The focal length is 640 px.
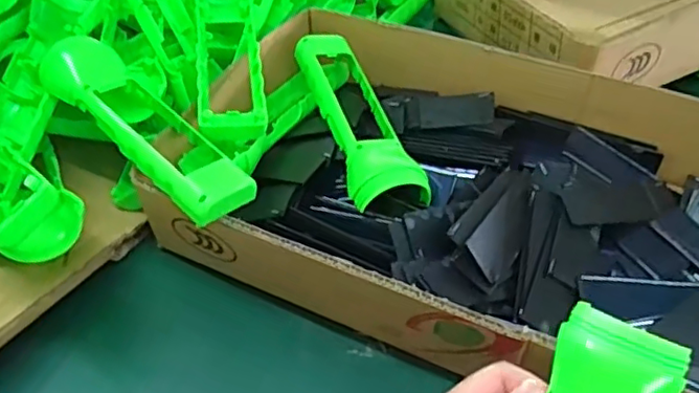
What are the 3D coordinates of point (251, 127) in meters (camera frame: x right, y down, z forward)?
(-0.060, -0.043, 0.397)

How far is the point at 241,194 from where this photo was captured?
0.360 m

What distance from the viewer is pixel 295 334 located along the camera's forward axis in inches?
15.66

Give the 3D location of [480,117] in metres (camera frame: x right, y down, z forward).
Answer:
(0.094, -0.056, 0.460)

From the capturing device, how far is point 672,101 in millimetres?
442

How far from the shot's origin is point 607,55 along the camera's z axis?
47.2 centimetres

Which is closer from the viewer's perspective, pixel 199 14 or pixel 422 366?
pixel 422 366

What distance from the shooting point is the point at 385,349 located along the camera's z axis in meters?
0.387

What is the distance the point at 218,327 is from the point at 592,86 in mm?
304

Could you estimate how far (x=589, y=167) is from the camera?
0.434 m

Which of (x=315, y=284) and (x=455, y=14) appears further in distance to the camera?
(x=455, y=14)

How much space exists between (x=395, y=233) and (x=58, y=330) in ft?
0.722

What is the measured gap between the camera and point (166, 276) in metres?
0.433

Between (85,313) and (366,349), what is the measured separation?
18.3cm

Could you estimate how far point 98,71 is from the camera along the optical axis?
0.408 meters

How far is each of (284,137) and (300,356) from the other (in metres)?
0.148

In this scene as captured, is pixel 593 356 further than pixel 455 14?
No

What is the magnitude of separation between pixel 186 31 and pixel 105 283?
7.33 inches

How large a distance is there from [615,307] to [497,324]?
0.105 meters

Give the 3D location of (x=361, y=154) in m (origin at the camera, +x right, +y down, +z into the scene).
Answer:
(0.008, -0.026, 0.401)

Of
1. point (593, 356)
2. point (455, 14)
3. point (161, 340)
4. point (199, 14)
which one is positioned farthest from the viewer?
point (455, 14)

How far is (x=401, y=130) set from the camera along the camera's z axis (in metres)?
0.459

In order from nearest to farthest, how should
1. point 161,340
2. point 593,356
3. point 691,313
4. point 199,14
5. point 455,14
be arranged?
1. point 593,356
2. point 691,313
3. point 161,340
4. point 199,14
5. point 455,14
